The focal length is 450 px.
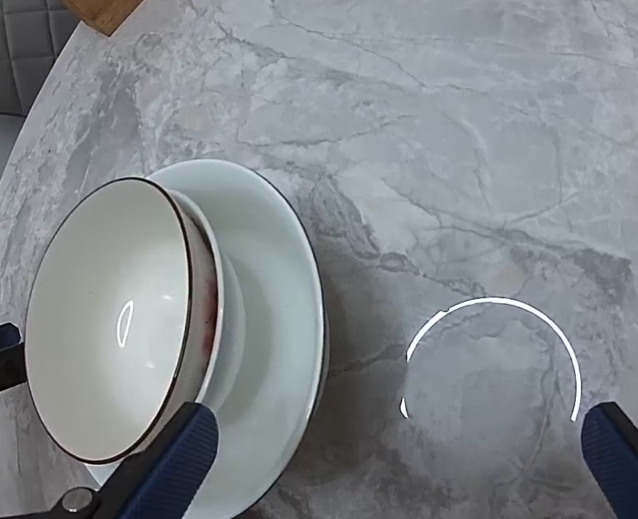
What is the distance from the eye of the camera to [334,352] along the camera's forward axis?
205 mm

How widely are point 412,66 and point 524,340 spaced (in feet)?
0.545

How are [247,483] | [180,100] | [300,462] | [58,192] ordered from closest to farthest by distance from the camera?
[247,483]
[300,462]
[180,100]
[58,192]

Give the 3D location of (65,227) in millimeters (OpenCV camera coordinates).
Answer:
(-123, -16, 189)

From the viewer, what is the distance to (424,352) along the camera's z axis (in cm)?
18.8

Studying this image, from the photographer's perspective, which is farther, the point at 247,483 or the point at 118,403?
the point at 118,403

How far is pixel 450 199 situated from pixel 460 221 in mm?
13

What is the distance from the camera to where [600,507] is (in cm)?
13.6

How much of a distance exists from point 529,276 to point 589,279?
0.028 meters

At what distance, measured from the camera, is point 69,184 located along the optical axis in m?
0.354

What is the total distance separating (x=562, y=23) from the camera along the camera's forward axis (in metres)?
0.208

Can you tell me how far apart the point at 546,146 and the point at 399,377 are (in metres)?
0.132

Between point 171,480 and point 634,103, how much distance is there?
0.253 metres

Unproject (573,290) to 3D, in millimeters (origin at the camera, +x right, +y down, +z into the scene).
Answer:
(109, 13, 168)

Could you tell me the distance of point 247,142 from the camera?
269 mm

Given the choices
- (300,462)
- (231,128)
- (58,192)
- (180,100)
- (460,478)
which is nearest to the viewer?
(460,478)

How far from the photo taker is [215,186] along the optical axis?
18.4 centimetres

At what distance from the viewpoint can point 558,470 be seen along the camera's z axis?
0.149m

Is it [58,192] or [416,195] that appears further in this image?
[58,192]

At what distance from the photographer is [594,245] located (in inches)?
6.68

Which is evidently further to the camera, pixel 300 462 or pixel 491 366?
pixel 300 462

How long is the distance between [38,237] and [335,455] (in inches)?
13.18

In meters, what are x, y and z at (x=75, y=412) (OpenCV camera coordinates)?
(-0.109, 0.063, 0.165)
